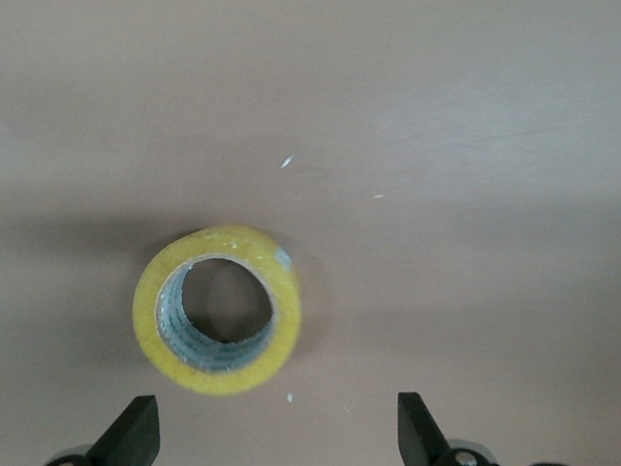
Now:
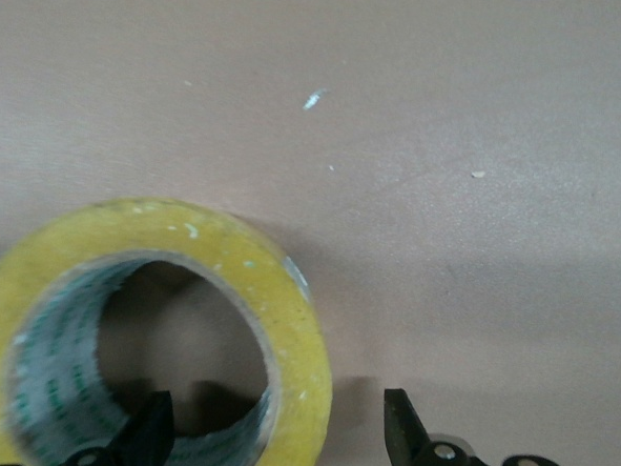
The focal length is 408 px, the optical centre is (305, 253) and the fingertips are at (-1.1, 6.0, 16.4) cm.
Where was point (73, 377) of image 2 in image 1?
[176, 313]
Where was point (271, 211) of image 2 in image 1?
[267, 222]
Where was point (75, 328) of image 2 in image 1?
[175, 290]
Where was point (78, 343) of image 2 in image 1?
[176, 297]
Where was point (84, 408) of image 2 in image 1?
[183, 329]
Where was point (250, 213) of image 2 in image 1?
[256, 224]
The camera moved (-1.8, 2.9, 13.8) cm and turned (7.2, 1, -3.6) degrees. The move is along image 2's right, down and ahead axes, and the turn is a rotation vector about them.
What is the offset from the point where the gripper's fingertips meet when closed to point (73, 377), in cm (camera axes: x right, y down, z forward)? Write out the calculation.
In image 1: (176, 313)
Lens distortion: small
Corrected for the turn = (176, 313) rotated by (-7.2, -1, 3.6) degrees = (159, 358)
Disparity in x = 159 − 73 = 86 px
Pixels from centre = 159 − 305 = -146 px
Depth = (focal length × move right − pixels from centre × move ahead) / disparity = (408 × (-1.8) − (-146) × 13.8) / 86 = (-734.4 − (-2014.8)) / 86 = 1280.4 / 86 = 14.9 cm
Right of the camera = (x − centre x) × depth / focal length = (73 − 305) × 14.9 / 408 = -8.5 cm
Down from the camera = (y − centre y) × depth / focal length = (377 − 253) × 14.9 / 408 = 4.5 cm
From the fingertips = (right, down, depth) − fingertips = (-8.5, 4.5, 14.9) − (-1.1, 6.0, 16.4) = (-7.4, -1.5, -1.5) cm
Would closing now pinch that exact spot? no
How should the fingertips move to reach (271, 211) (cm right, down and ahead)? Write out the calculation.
In image 1: (267, 222)
Lens distortion: small
Corrected for the turn = (267, 222) rotated by (-7.2, -1, 3.6) degrees = (260, 271)
Disparity in y = 271 − 211 = 60 px
Pixels from centre = 271 − 253 = 18 px
Depth = (focal length × move down − pixels from centre × move ahead) / disparity = (408 × 2.9 − 18 × 13.8) / 60 = (1183.2 − 248.4) / 60 = 934.8 / 60 = 15.6 cm
Right of the camera = (x − centre x) × depth / focal length = (271 − 305) × 15.6 / 408 = -1.3 cm
Down from the camera = (y − centre y) × depth / focal length = (211 − 253) × 15.6 / 408 = -1.6 cm
From the fingertips = (right, down, depth) − fingertips = (-1.3, -1.6, 15.6) − (-1.1, 6.0, 16.4) = (-0.2, -7.6, -0.8) cm
Would closing now pinch that exact spot? no
